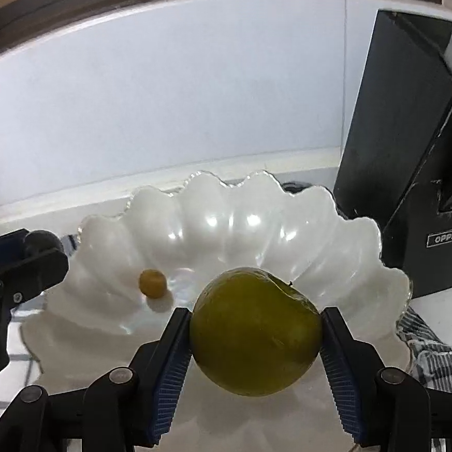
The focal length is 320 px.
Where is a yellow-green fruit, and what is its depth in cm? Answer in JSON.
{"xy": [255, 333], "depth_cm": 9.9}
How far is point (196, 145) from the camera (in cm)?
35.0
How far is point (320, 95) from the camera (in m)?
0.331
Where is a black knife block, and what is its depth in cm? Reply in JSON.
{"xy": [410, 116], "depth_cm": 18.2}
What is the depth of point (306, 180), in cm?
37.5
